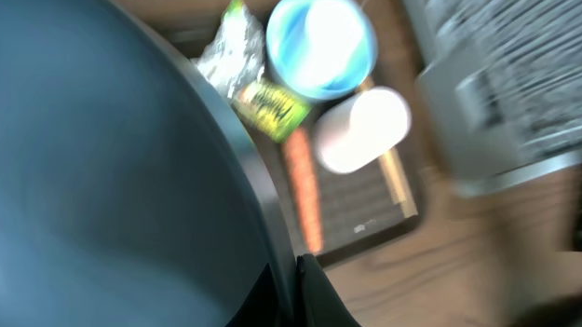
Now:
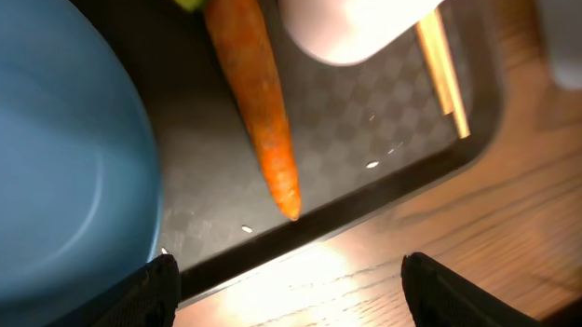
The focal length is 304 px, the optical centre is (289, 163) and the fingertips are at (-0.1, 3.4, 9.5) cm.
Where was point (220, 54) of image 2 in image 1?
[286, 163]
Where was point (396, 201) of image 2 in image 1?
[371, 249]
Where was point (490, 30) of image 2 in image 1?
[418, 161]
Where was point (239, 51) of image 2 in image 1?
[297, 162]
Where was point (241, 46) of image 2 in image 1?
[299, 159]
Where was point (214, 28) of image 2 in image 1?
[285, 151]
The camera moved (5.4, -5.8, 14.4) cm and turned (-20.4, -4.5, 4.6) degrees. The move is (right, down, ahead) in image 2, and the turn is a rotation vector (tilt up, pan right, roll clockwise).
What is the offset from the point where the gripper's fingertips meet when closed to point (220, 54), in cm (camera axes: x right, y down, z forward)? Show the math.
Match in image 1: (286, 163)
Lens distortion: small
With the camera's turn undone = (286, 163) rotated by (20.4, 4.5, -4.6) degrees = (306, 49)
Shift in x = 306 - 220 = 86 px
Pixels from centre = 306 - 289 = 17 px
Depth = (focal length × move right - pixels from centre × move ahead) / shift = (304 × 5.4 - 17 × 14.4) / 86 = (1641.6 - 244.8) / 86 = 1396.8 / 86 = 16.2 cm
Right of the camera = (x - centre x) × depth / focal length = (220 - 289) × 16.2 / 304 = -3.7 cm
Down from the camera = (y - centre y) × depth / focal length = (54 - 163) × 16.2 / 304 = -5.8 cm
From the fingertips = (right, down, depth) - fingertips = (-3.7, -5.8, 16.2) - (-0.1, 3.4, 9.5) = (-3.6, -9.2, 6.7) cm
Between the fingers? no
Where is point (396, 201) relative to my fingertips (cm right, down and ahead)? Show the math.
Match in image 1: (371, 249)
Lens distortion: small
With the camera's turn undone = (371, 249) rotated by (20.4, 4.5, -4.6) degrees = (397, 132)
Shift in y = 132 - 201 = -69 px
Pixels from centre = 132 - 163 = -31 px
Depth = (focal length × move down - pixels from centre × move ahead) / shift = (304 × (-5.8) - (-31) × 14.4) / (-69) = (-1763.2 - (-446.4)) / (-69) = -1316.8 / (-69) = 19.1 cm
Right of the camera = (x - centre x) × depth / focal length = (396 - 289) × 19.1 / 304 = 6.7 cm
Down from the camera = (y - centre y) × depth / focal length = (201 - 163) × 19.1 / 304 = 2.4 cm
From the fingertips = (right, down, depth) - fingertips = (6.7, 2.4, 19.1) - (-0.1, 3.4, 9.5) = (6.8, -1.0, 9.6) cm
Between the fingers? no
